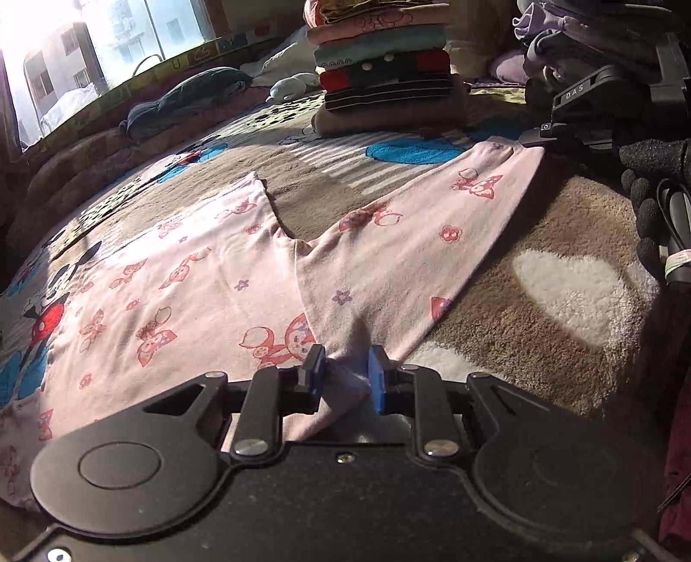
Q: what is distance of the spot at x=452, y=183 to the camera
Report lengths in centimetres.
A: Approx. 26 cm.
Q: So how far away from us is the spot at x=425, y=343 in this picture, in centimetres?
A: Approx. 16 cm.
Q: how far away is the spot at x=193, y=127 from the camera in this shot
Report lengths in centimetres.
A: Approx. 104 cm.
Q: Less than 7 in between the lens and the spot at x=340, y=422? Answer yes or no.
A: Yes.
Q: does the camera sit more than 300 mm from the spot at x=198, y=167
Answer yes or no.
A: Yes.
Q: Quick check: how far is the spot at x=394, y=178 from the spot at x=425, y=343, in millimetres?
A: Approx. 187 mm.
